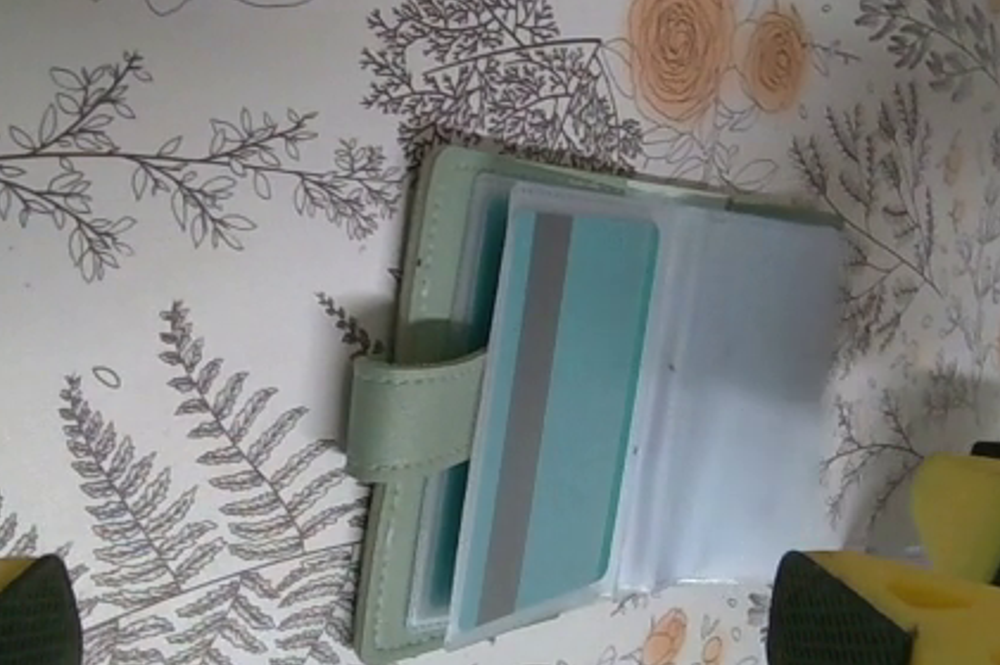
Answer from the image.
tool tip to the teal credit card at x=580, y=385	12 cm.
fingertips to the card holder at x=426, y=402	8 cm.
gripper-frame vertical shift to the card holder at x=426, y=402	Down 3 cm.
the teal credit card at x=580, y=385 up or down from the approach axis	Down.
